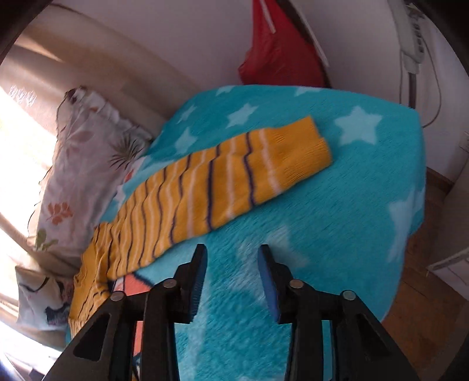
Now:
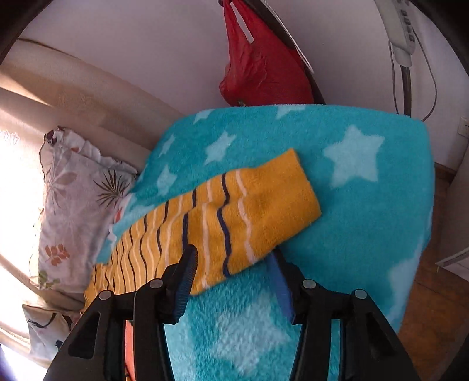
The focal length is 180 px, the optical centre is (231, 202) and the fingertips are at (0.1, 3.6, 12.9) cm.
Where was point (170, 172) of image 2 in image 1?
[191, 134]
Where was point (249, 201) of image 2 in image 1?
[271, 150]
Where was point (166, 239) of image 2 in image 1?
[190, 181]
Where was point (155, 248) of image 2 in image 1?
[175, 192]
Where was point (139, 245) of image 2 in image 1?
[157, 192]
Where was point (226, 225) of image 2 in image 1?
[250, 168]
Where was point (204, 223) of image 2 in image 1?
[229, 167]
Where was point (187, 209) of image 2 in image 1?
[212, 158]
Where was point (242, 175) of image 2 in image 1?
[265, 133]
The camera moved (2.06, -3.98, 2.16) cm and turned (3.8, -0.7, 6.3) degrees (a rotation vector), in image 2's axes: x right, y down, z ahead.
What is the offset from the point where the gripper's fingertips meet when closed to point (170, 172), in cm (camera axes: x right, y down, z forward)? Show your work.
In image 1: (191, 134)
Lens distortion: too large to triangulate
Depth by eye ≈ 27.4 cm
Right of the camera ≈ -9.8 cm
Down from the camera ≈ -4.7 cm
Offset = (right, down, depth) − fingertips = (-9.8, -4.7, 27.4) − (0.1, 3.6, 12.9) = (-9.9, -8.3, 14.5) cm
Would the fingertips close on that exact spot? no
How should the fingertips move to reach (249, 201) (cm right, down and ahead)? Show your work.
In image 1: (271, 150)
Lens distortion: small
Without the rotation = (271, 150) rotated by (-3.8, 0.7, -6.3) degrees = (267, 158)
Shift in y = 158 − 201 = -43 px
Pixels from centre = 158 − 202 = -44 px
Depth = (focal length × move down − pixels from centre × move ahead) / shift = (180 × (-3.98) − (-44) × 2.16) / (-43) = (-716.4 − (-95.04)) / (-43) = -621.36 / (-43) = 14.5 cm
Right of the camera = (x − centre x) × depth / focal length = (249 − 231) × 14.5 / 180 = 1.4 cm
Down from the camera = (y − centre y) × depth / focal length = (201 − 202) × 14.5 / 180 = -0.1 cm
Offset = (right, down, depth) − fingertips = (1.4, -0.1, 14.5) − (0.1, 3.6, 12.9) = (1.3, -3.7, 1.6) cm
Would the fingertips close on that exact spot? no
